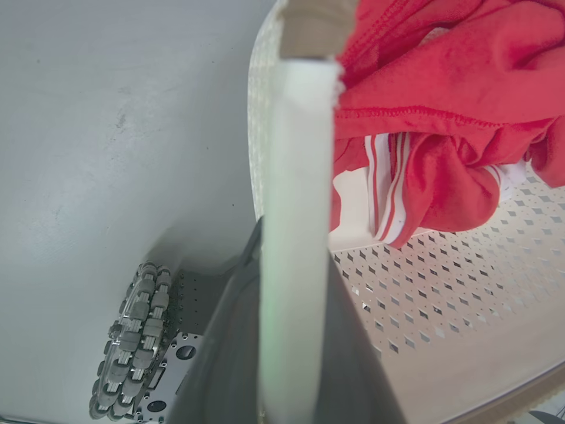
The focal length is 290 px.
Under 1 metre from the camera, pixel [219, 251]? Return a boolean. True
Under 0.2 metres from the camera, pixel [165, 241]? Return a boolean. False
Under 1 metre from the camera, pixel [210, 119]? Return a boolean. True
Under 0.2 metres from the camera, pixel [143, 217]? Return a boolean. False
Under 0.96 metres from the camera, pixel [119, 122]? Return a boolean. True
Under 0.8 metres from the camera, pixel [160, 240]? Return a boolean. True
